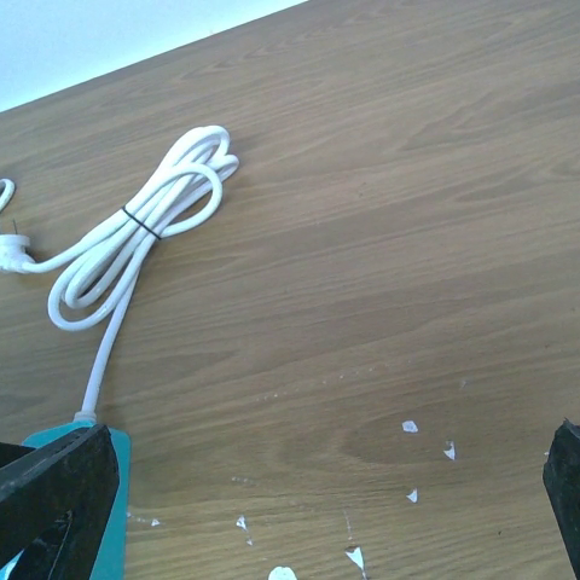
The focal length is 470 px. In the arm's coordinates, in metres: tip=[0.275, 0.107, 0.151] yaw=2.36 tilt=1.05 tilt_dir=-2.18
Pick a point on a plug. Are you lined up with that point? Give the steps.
Plug: at (5, 248)
Going straight down, the gripper lands at: (424, 527)
Error right in the image ≈ -0.298 m
Error up in the image ≈ 0.203 m
Image right, in the arm's axes = (cos(yaw), sin(yaw)) = (cos(2.36), sin(2.36)) = (-0.710, 0.704)
Image up, in the arm's axes = (-sin(yaw), cos(yaw)) = (-0.704, -0.710)
Move = error right × image right + error up × image up = -0.298 × (-0.710, 0.704) + 0.203 × (-0.704, -0.710) = (0.069, -0.354) m
Goal = tip + move = (0.275, 0.107) + (0.069, -0.354) = (0.344, -0.247) m
Length of the move = √(0.069² + (-0.354)²) = 0.361 m
Lined up (within 0.02 m)? 0.361 ≥ 0.02, so no
